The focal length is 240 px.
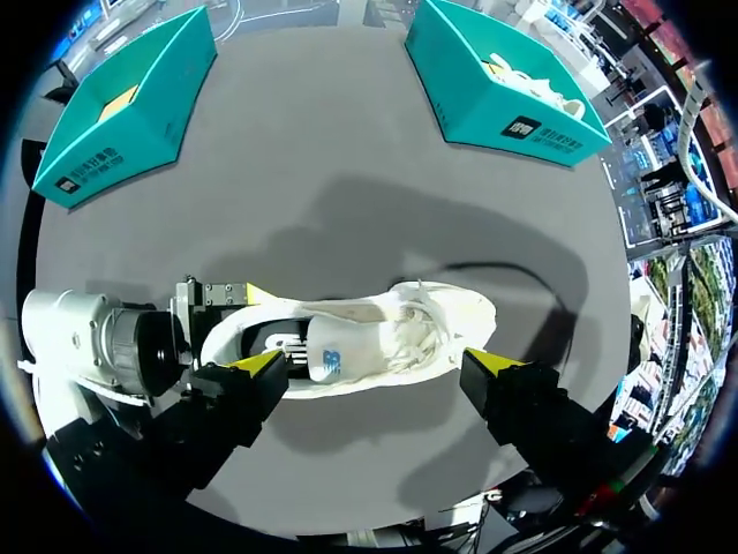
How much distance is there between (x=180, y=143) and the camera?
0.812ft

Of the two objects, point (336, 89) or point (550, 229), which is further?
point (550, 229)

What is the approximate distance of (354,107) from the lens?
309mm

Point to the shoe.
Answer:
[369,339]

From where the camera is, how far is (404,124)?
1.050 feet

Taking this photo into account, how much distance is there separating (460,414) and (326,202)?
329 mm

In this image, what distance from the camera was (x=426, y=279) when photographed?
291 mm

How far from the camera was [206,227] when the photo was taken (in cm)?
24.9

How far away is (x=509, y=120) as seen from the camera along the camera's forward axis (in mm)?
266

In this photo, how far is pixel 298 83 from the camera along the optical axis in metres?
0.300

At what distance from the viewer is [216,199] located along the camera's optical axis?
256 millimetres

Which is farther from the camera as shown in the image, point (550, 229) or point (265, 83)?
point (550, 229)

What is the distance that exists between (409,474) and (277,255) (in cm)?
34.5

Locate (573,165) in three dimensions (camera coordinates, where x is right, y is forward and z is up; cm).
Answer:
(45.3, 38.3, 22.8)

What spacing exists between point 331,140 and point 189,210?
0.697 ft

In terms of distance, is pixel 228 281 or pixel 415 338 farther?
pixel 228 281

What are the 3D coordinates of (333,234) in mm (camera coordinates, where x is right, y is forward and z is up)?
(-47, 278, 36)

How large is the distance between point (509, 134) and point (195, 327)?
473 mm
